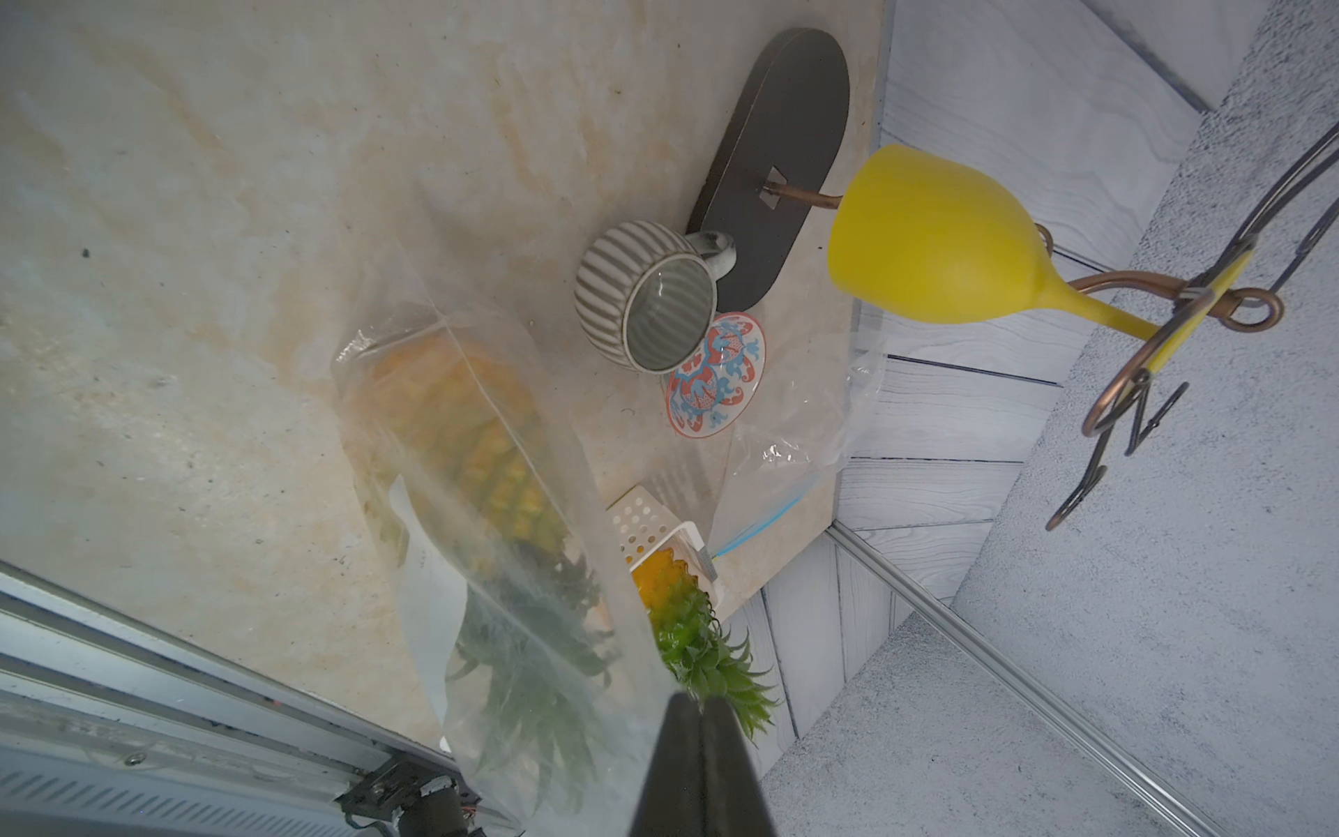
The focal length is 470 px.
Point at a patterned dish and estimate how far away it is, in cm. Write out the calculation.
Location: (713, 381)
Endpoints: (675, 430), (760, 326)
Size in the image = √((760 − 675)² + (430 − 326)²) = 134 px
Actual size ≈ 12.5 cm
Depth = focal length × actual size ÷ size in the image = 470 × 12.5 ÷ 134 = 43.8 cm
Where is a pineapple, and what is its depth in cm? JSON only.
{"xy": [708, 664], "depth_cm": 48.9}
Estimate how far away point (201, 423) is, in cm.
26.7
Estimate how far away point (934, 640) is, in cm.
85.9
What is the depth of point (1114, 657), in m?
0.629
